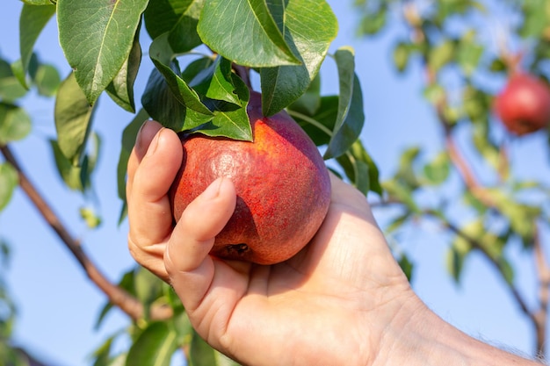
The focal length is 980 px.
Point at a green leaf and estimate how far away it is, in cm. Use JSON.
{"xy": [346, 106], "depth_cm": 50.3}
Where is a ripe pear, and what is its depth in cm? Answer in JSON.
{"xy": [259, 187], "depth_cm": 46.6}
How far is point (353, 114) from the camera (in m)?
0.528
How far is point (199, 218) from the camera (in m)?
0.449
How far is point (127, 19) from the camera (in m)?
0.431
